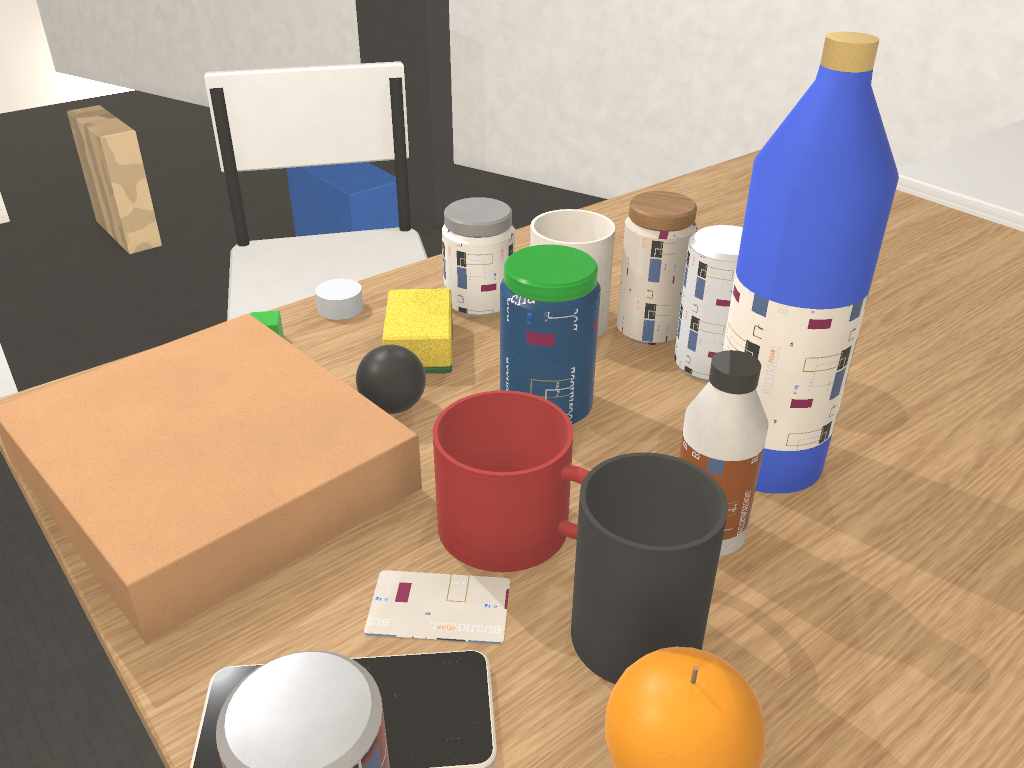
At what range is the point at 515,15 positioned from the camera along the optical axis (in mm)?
3350

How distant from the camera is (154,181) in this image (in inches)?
143.34

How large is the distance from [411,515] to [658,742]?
0.27m

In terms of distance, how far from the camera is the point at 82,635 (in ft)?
5.60

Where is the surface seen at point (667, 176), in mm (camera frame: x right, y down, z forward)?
(582, -777, 3337)

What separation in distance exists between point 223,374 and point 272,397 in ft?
0.18

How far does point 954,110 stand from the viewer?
2.73m

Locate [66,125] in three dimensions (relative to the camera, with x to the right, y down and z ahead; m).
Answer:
(-2.110, -1.224, 4.223)

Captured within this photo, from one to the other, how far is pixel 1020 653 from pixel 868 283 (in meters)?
0.24

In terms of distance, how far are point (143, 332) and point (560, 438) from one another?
233.7 cm

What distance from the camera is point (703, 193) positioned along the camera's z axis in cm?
113.7

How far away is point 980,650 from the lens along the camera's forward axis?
53.8cm

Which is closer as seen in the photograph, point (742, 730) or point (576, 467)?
point (742, 730)

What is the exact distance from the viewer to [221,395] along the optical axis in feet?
2.19

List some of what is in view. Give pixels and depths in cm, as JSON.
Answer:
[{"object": "box", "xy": [205, 466], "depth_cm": 59.8}, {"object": "ball", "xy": [391, 378], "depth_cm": 69.9}]

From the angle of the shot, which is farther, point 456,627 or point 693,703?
point 456,627

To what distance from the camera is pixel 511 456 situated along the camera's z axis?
0.65m

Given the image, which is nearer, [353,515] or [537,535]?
[537,535]
